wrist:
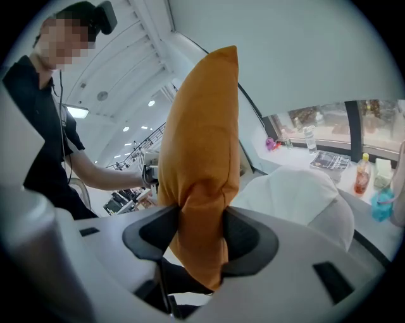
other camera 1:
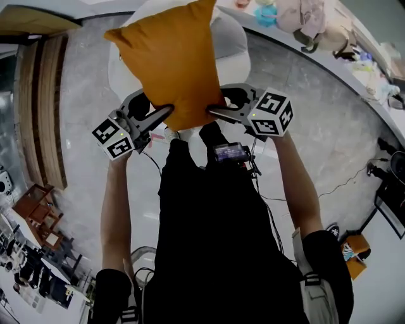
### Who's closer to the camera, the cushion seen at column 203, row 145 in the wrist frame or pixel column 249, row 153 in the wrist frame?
the cushion seen at column 203, row 145 in the wrist frame

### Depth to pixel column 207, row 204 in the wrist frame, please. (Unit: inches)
approx. 3.7 inches

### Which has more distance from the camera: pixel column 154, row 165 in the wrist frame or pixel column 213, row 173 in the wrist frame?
pixel column 154, row 165 in the wrist frame

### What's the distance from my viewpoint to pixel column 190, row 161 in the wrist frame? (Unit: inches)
approx. 3.9 inches

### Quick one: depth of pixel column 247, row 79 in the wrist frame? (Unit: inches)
approx. 29.2 inches

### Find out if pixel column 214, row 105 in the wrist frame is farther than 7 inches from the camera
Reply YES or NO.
NO

